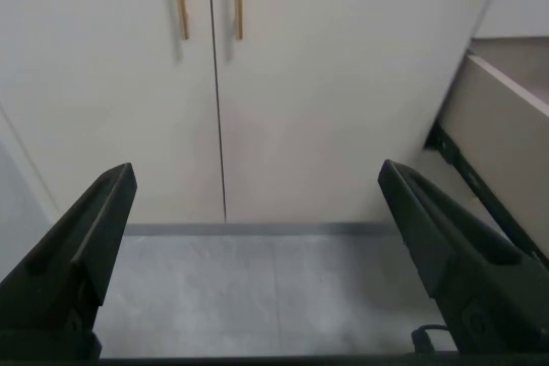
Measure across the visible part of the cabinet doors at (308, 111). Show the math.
True span ≈ 40.8 cm
Opposite edges: (221, 111), (437, 111)
Apparent span = 437 - 221 = 216 px
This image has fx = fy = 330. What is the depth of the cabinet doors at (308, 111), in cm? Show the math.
Distance from the camera = focal length · true span / apparent span = 330 · 40.8 / 216 = 62.3 cm
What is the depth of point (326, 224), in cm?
91.5
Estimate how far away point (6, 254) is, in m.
0.671
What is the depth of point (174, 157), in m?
0.689
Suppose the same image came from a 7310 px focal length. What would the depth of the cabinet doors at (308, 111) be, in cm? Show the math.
Distance from the camera = focal length · true span / apparent span = 7310 · 40.8 / 216 = 1380.8 cm
